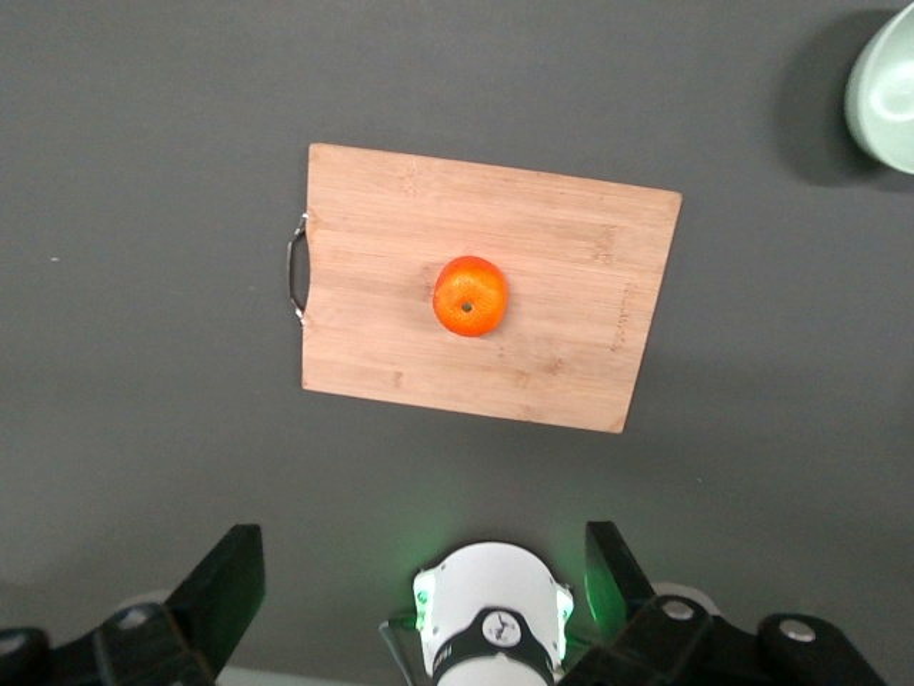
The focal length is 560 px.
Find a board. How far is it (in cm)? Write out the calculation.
Location: (571, 245)
Edges: (308, 265), (653, 314)
Apparent size = √((653 − 308)² + (314 − 265)²) = 348 px
Physical size ≈ 32.6 cm
Distance from the camera = focal length × physical size ÷ apparent size = 560 × 32.6 ÷ 348 = 52.5 cm
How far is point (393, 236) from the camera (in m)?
0.505
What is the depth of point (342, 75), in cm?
47.4
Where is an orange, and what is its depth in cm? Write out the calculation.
Location: (470, 296)
Edges: (470, 256), (470, 336)
Apparent size = 336 − 256 = 80 px
Physical size ≈ 7.0 cm
Distance from the camera = focal length × physical size ÷ apparent size = 560 × 7.0 ÷ 80 = 49.0 cm
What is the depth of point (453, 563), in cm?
62.5
